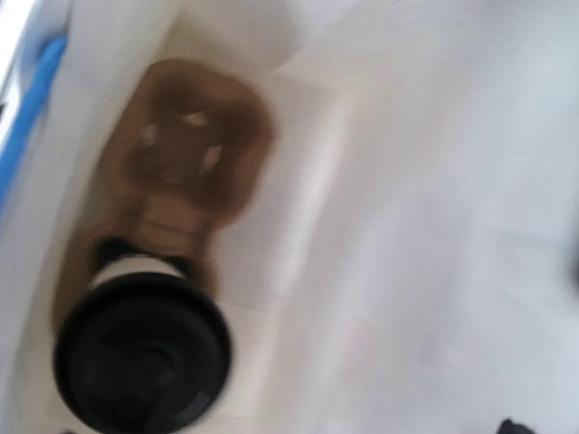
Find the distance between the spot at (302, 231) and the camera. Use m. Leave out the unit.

0.368

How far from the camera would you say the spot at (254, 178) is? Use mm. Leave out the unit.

330

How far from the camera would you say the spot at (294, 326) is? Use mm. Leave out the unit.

375

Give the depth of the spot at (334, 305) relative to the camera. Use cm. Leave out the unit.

38.4

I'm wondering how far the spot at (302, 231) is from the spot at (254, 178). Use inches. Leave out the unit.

2.6

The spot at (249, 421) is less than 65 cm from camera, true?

Yes.

